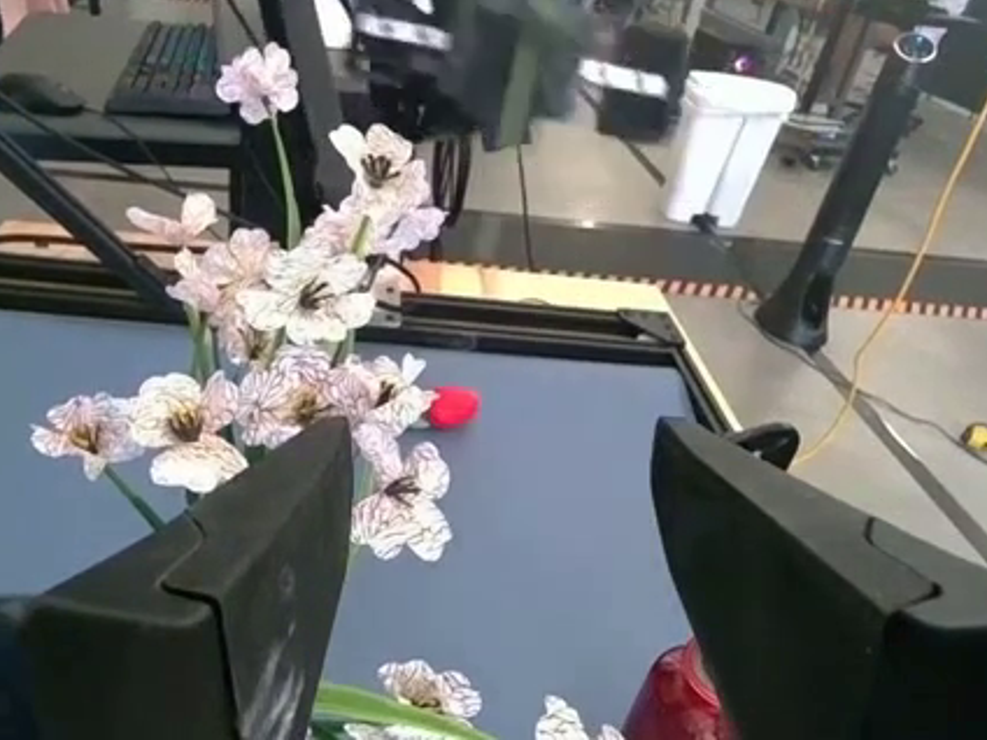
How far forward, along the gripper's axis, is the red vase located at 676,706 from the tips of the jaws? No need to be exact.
16 centimetres
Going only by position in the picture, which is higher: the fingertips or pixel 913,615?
the fingertips
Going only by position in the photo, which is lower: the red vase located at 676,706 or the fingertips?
the red vase located at 676,706
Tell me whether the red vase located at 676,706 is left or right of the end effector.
right
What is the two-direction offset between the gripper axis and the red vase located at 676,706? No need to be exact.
right 10 centimetres, down 22 centimetres
